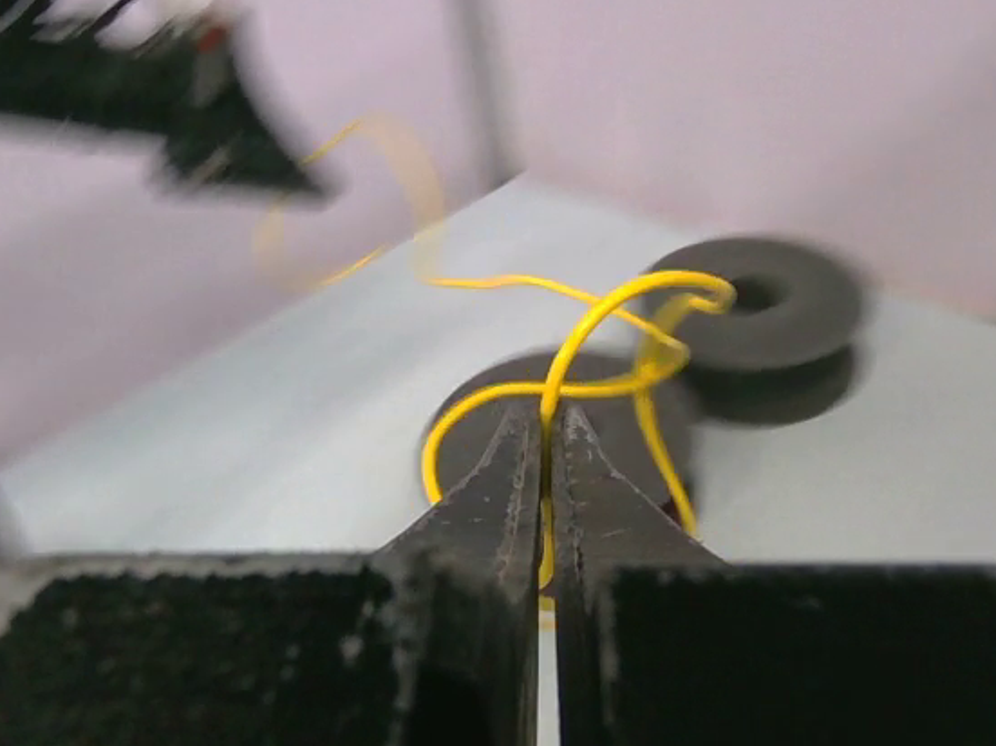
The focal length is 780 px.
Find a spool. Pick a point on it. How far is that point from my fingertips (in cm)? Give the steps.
Where the fingertips would meet: at (547, 421), depth ≈ 14.9 cm
Spool: at (770, 373), depth ≈ 59.2 cm
Forward = object depth - fingertip depth = 59.2 - 14.9 = 44.3 cm
Right of the fingertips ≈ 16.8 cm
Down from the fingertips ≈ 1.4 cm
Distance = √(forward² + right² + down²) = √(44.3² + 16.8² + 1.4²) = 47.4 cm
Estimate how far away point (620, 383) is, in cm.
58.5
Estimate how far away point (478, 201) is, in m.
1.003
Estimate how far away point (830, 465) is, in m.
0.583
